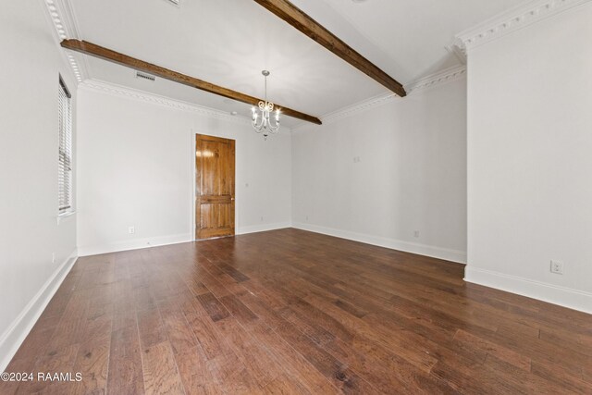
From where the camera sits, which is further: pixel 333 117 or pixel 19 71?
pixel 333 117

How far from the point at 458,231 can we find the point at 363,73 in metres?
2.98

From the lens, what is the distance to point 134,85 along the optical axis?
13.3ft

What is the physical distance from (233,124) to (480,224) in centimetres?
531

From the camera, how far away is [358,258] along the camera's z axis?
371 centimetres

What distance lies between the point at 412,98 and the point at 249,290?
13.9ft

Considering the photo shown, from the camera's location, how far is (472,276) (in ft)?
8.99

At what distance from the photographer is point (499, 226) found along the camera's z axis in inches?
101

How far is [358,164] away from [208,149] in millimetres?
3515

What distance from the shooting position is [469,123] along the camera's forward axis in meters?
2.77

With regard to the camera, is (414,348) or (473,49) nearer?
(414,348)

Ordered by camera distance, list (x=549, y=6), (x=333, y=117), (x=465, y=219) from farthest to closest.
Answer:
(x=333, y=117), (x=465, y=219), (x=549, y=6)

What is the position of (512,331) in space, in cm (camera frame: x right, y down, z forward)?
(175, 108, 178)

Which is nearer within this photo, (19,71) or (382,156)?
(19,71)

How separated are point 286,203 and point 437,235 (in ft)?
13.5

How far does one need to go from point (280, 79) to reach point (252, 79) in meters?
0.47

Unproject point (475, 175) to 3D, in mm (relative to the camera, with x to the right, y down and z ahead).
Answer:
(2223, -274, 2727)

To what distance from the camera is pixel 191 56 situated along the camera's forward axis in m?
3.14

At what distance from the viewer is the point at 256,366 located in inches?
55.6

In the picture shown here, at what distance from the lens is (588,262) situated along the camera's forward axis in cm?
209

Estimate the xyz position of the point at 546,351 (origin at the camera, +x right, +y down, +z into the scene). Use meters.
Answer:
(1.76, 1.09, 1.56)

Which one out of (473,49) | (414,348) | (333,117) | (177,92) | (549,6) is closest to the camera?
(414,348)

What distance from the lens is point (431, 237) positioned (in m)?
3.83
